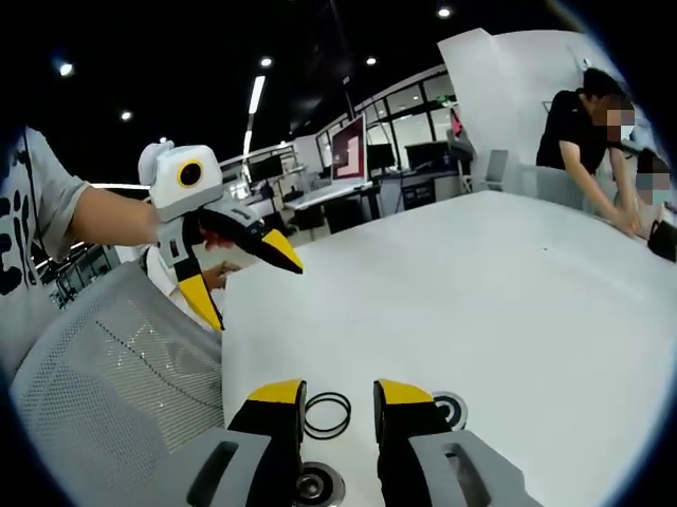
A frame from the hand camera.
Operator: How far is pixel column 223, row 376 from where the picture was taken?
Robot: Pixel column 223, row 376 sits about 22.6 cm away.
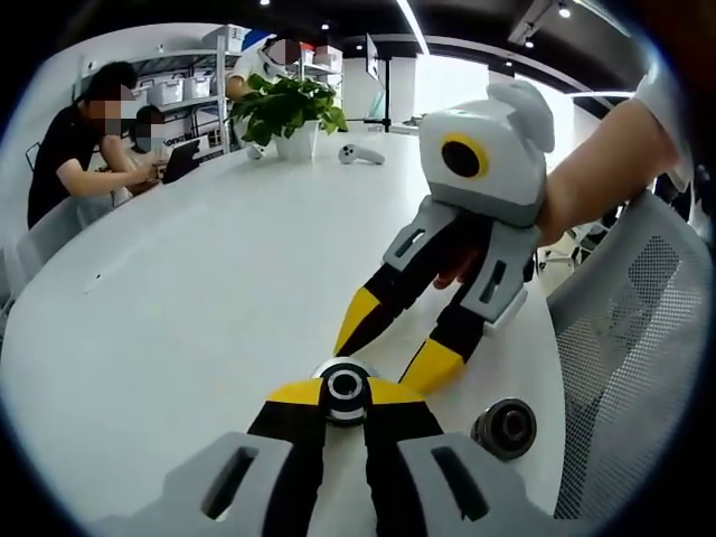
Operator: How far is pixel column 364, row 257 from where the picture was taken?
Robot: Pixel column 364, row 257 sits about 25.1 cm away.
